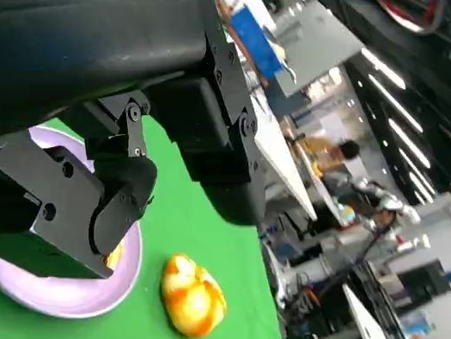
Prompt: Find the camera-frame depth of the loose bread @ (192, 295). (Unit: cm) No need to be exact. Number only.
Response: 41

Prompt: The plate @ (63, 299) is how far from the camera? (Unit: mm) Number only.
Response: 293

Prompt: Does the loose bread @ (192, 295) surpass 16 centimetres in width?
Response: No

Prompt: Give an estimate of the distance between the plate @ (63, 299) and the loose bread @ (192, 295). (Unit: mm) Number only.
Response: 163

